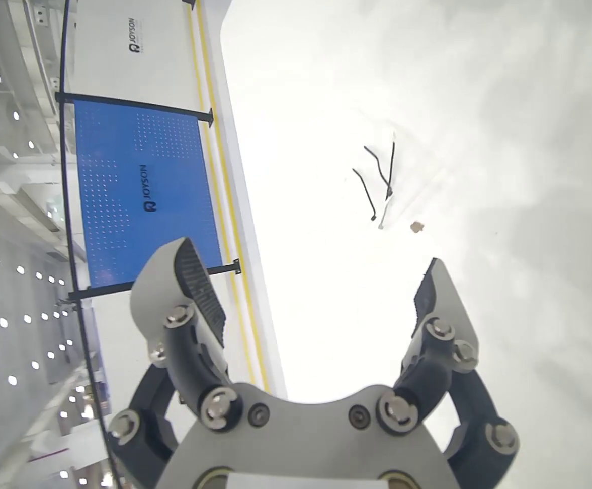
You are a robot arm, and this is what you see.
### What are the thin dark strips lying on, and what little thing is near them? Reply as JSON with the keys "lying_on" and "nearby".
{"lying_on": "white surface", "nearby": "small tan scrap"}

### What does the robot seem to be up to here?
Probably picking up small debris

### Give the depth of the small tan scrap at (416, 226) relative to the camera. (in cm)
23.9 cm.

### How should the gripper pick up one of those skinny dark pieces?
Pinch it gently across its middle

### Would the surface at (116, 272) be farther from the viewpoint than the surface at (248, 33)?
Yep.

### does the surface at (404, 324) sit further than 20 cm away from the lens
Yep.

